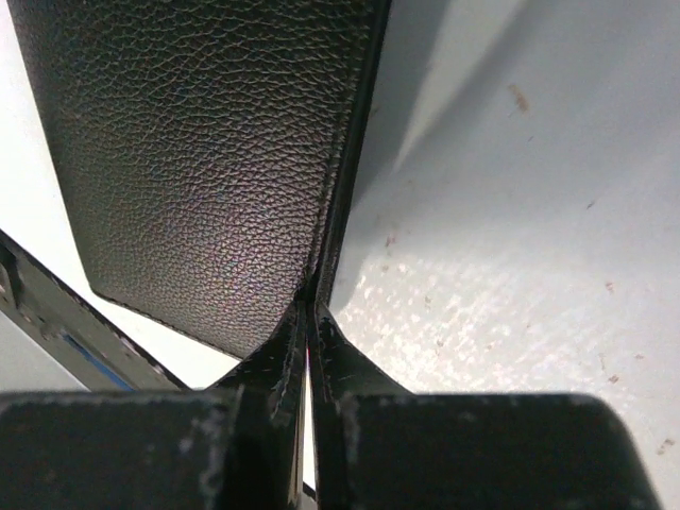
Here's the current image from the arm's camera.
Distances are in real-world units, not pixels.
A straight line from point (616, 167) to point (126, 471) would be 11.2 centimeters long.
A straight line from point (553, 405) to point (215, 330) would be 15.9 centimeters long.
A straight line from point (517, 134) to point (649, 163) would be 2.7 centimeters long.
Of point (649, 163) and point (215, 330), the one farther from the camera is point (215, 330).
